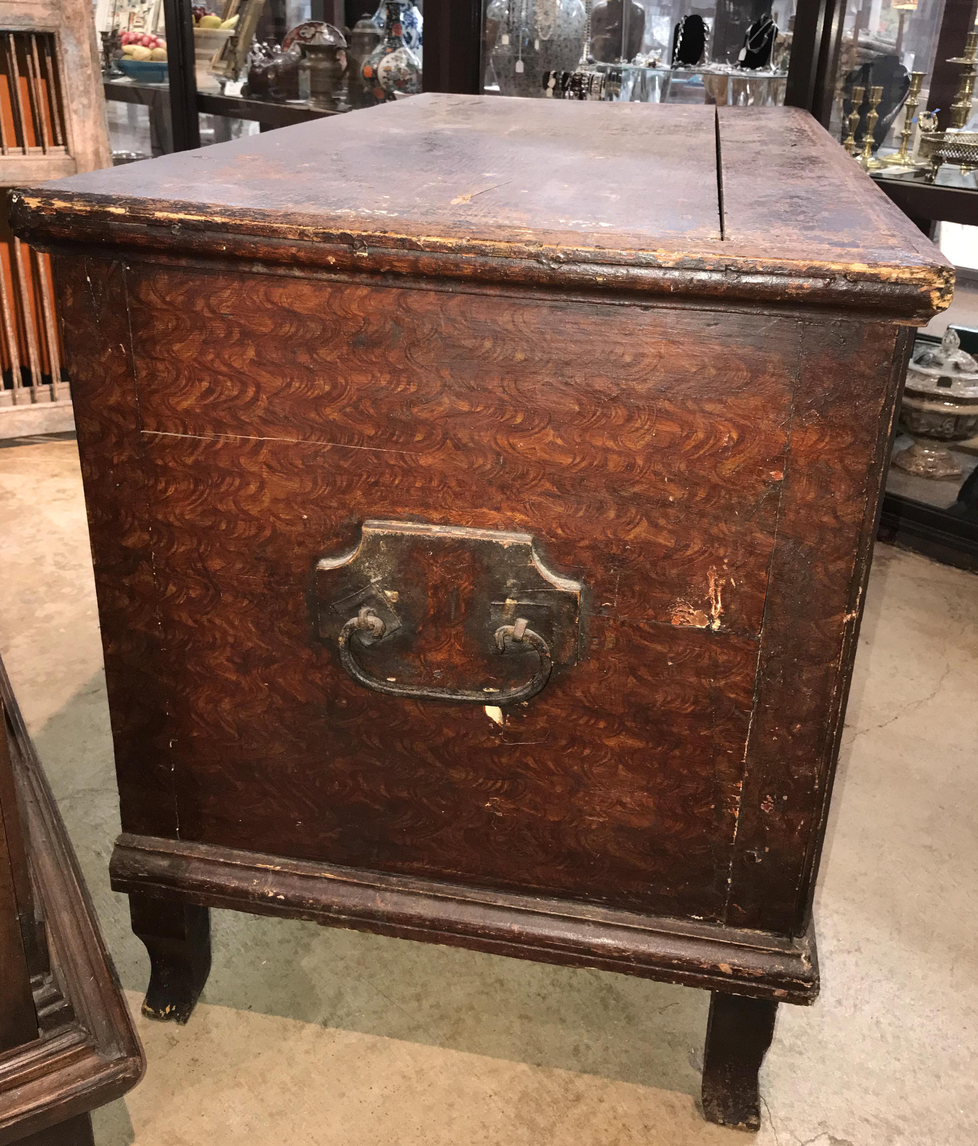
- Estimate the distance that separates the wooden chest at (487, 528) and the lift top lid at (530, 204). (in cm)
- about 24 centimetres
